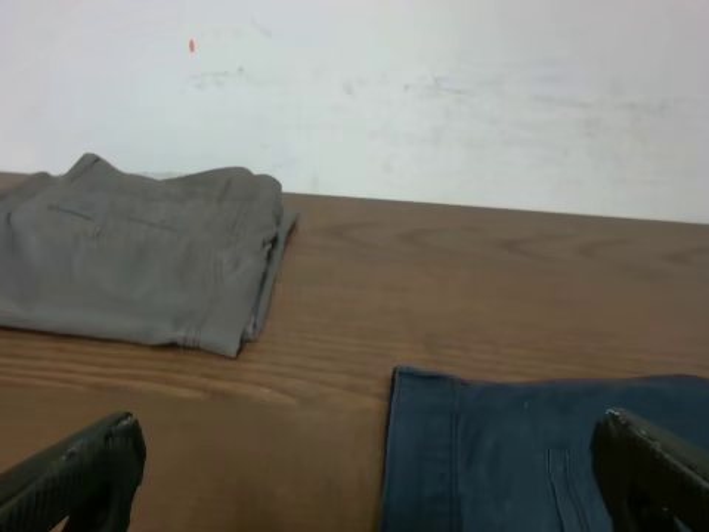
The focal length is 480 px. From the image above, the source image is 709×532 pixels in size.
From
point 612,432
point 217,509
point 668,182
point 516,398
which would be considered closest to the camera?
point 612,432

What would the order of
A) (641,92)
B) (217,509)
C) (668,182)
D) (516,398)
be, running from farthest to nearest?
1. (668,182)
2. (641,92)
3. (516,398)
4. (217,509)

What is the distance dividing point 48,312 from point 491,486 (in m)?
0.33

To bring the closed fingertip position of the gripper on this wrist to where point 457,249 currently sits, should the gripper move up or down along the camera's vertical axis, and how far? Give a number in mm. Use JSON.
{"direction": "up", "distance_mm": 52}

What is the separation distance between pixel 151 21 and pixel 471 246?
0.42 meters

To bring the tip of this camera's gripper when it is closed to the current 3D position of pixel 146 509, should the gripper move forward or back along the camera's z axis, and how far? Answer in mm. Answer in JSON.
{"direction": "forward", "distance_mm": 157}

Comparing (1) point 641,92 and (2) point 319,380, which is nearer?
(2) point 319,380

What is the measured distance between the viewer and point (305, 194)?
610 millimetres

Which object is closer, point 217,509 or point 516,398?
point 217,509

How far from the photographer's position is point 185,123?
0.56 metres

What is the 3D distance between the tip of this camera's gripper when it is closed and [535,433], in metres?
0.25

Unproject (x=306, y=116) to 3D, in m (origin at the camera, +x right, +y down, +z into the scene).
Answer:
(-0.055, -0.173, 0.556)

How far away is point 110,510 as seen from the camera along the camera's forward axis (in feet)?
0.28

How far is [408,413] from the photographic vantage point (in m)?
0.31

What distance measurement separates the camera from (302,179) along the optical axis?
598 mm

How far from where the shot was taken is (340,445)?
292 millimetres

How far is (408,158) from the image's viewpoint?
0.58 meters

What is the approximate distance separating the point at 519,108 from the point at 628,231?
0.21 meters

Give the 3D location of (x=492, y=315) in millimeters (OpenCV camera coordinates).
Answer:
(121, 43, 416)

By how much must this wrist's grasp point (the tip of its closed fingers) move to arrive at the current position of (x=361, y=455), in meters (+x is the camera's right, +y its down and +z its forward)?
(0.002, 0.080, 0.192)

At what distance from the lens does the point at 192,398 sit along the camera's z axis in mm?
319

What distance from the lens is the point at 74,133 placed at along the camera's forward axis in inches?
22.74

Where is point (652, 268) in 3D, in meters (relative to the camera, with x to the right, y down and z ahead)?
(0.322, 0.002, 0.506)

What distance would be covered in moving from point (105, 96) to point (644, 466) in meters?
0.62

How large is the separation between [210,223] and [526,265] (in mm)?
321

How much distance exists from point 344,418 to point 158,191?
1.112ft

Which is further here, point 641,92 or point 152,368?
point 641,92
